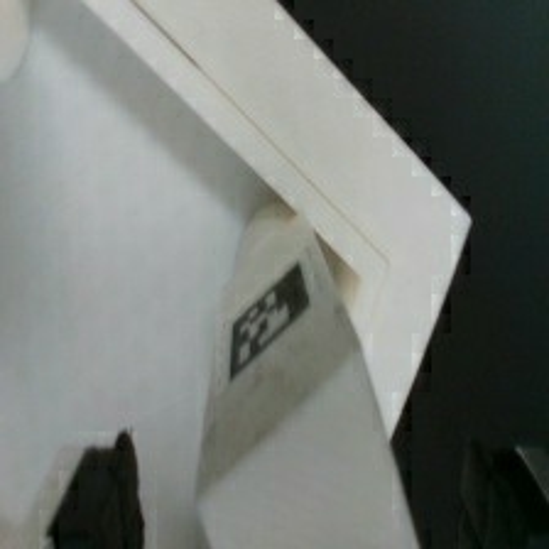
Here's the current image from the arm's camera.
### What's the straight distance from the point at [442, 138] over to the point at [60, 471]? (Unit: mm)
142 mm.

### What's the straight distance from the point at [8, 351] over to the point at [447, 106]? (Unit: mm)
177 mm.

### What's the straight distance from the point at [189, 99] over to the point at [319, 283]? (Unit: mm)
54 mm.

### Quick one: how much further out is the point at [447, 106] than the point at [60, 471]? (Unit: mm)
77 mm.

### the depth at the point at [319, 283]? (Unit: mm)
91 mm.

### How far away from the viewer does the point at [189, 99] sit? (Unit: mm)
116 mm.

